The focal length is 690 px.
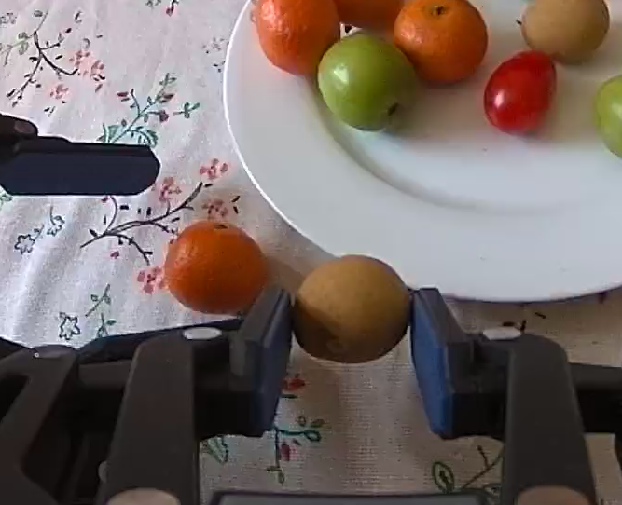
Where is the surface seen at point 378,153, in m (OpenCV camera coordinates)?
(0.021, -0.032, 0.220)

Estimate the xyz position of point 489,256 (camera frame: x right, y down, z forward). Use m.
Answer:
(0.048, 0.002, 0.185)

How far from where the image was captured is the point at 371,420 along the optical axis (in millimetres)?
185

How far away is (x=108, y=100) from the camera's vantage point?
28.0 centimetres

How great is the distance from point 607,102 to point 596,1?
0.041 meters

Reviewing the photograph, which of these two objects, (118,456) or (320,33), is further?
(320,33)

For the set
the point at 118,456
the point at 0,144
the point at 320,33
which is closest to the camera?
the point at 118,456

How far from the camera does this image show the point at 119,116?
274 millimetres

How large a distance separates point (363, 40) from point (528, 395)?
0.151 meters

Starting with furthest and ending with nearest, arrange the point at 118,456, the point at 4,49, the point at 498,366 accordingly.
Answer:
the point at 4,49 > the point at 498,366 > the point at 118,456

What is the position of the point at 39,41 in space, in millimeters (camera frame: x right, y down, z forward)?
(-137, -101, 316)

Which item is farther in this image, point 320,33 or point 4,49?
point 4,49

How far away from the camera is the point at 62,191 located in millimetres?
212

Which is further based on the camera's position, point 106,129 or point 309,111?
point 106,129

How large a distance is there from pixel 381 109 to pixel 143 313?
0.102 m

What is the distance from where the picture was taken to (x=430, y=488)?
0.171 m

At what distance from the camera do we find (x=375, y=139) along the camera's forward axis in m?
0.222

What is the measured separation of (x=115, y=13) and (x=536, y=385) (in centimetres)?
28.5

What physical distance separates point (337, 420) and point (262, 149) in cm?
8.9

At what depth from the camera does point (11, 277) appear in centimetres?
25.0

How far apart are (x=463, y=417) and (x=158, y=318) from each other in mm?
143

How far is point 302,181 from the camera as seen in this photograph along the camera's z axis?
0.212 m

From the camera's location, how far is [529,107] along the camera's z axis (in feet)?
0.647
